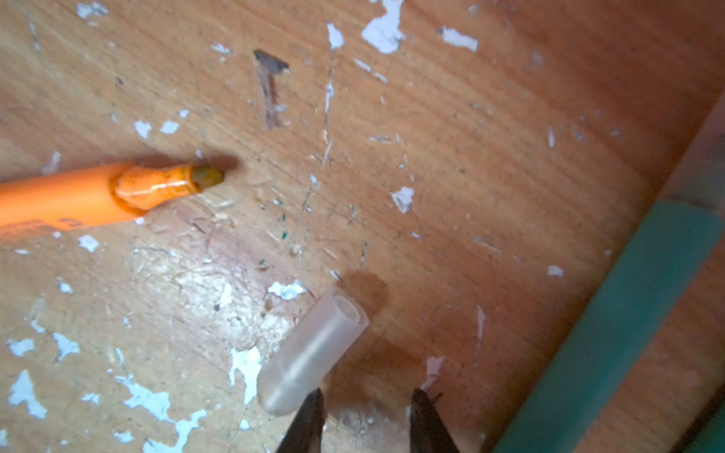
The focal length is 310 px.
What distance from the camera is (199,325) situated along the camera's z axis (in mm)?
101

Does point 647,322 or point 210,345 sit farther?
point 210,345

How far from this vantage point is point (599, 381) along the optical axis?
0.270 feet

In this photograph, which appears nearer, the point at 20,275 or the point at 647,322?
the point at 647,322

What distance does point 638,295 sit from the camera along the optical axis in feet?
0.26

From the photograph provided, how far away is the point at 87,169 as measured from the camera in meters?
0.09

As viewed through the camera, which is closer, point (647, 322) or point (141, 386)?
point (647, 322)

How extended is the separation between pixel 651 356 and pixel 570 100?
3.08 inches

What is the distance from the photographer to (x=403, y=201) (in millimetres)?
92

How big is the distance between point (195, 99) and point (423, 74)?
0.07 m

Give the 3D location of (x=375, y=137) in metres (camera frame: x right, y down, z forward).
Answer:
(0.004, -0.024, 0.090)

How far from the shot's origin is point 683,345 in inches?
3.66

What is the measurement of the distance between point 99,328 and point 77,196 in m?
0.04

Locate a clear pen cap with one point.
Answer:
[313,351]

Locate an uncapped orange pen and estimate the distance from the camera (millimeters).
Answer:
[30,205], 85 millimeters

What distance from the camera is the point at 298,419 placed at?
0.08 meters

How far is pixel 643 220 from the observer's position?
86mm

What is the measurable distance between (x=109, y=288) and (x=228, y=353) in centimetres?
4.3

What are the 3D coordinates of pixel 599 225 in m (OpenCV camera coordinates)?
(0.070, 0.000, 0.090)
